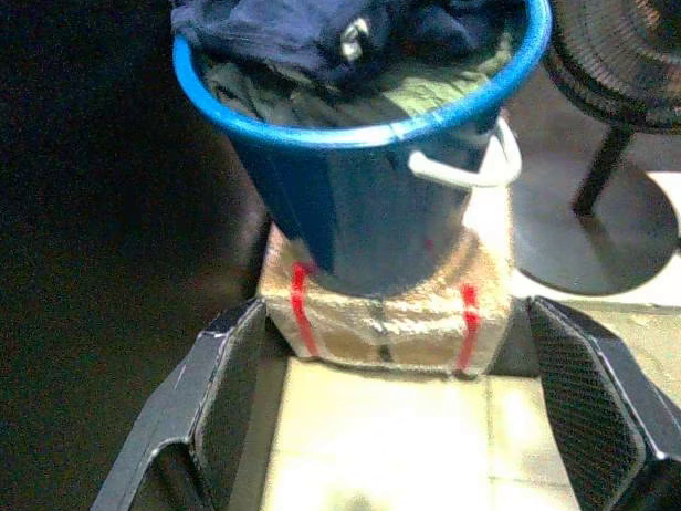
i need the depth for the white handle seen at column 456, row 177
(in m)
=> 0.330
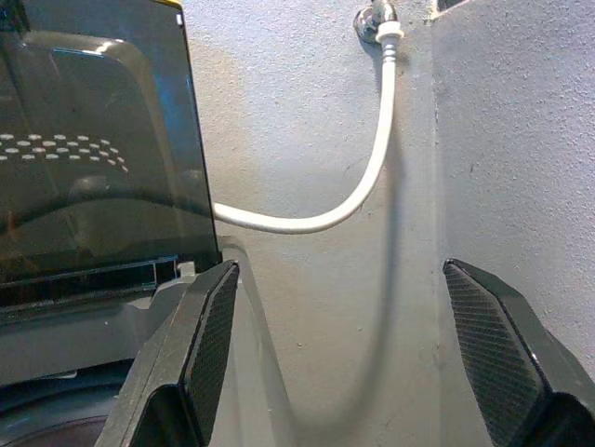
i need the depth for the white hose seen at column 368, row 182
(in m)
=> 0.485
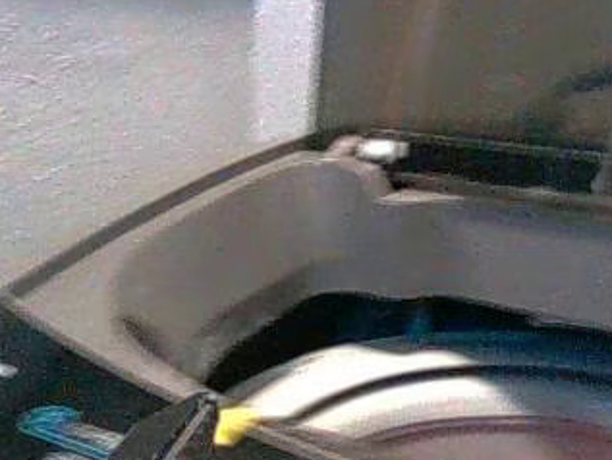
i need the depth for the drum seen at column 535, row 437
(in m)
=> 0.547
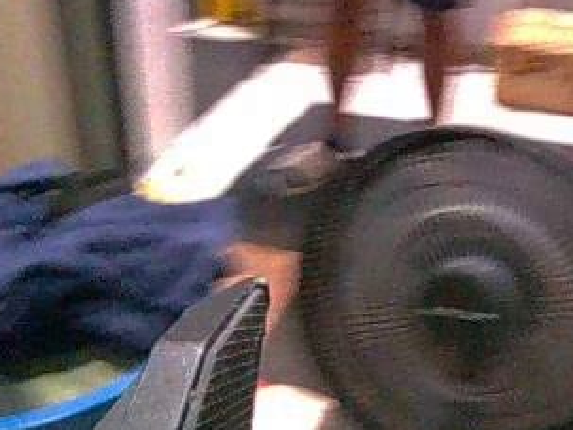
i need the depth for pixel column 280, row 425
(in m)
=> 0.953
